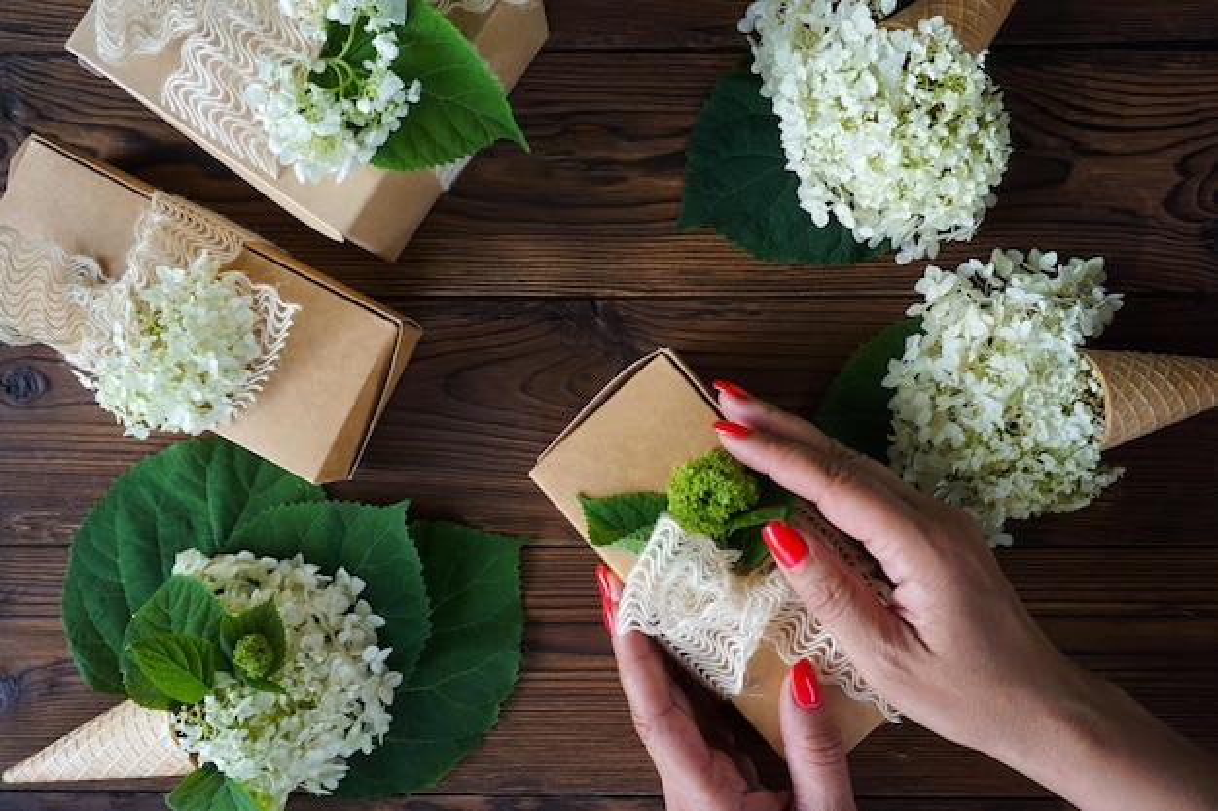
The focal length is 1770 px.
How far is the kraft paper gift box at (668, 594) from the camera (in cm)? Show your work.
Edges: (589, 400), (893, 721)
Actual size ~ 15.9 cm
Size in pixels = sqrt((893 - 589)**2 + (721 - 400)**2) = 442 px
Depth = focal length * actual size / size in pixels = 1770 * 15.9 / 442 = 63.7 cm
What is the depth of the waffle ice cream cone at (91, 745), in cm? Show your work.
Edges: (2, 774), (194, 766)
Actual size ~ 7.4 cm
Size in pixels = sqrt((194 - 2)**2 + (774 - 766)**2) = 192 px
Depth = focal length * actual size / size in pixels = 1770 * 7.4 / 192 = 68.2 cm
